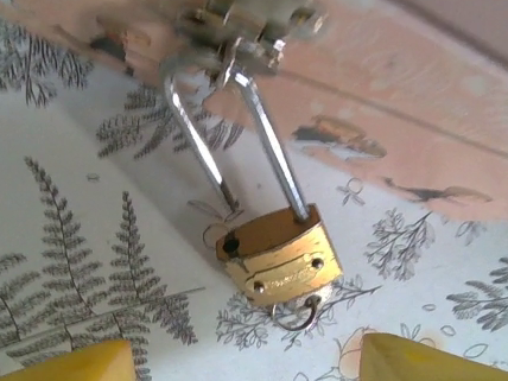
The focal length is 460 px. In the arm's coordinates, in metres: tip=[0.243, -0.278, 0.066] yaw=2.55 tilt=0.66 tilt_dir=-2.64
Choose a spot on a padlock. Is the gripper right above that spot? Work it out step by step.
Padlock: at (280, 256)
Going straight down, the gripper lands at: (192, 324)
Error right in the image ≈ 0.016 m
Error up in the image ≈ 0.021 m
Image right, in the arm's axes = (cos(yaw), sin(yaw)) = (cos(2.55), sin(2.55)) = (-0.830, 0.558)
Image up, in the arm's axes = (-sin(yaw), cos(yaw)) = (-0.558, -0.830)
Move = error right × image right + error up × image up = 0.016 × (-0.830, 0.558) + 0.021 × (-0.558, -0.830) = (-0.025, -0.009) m
Target = tip + move = (0.243, -0.278) + (-0.025, -0.009) = (0.218, -0.287) m
Distance to move = √((-0.025)² + (-0.009)²) = 0.027 m
Lined up (within 0.02 m)? 0.027 ≥ 0.02, so no
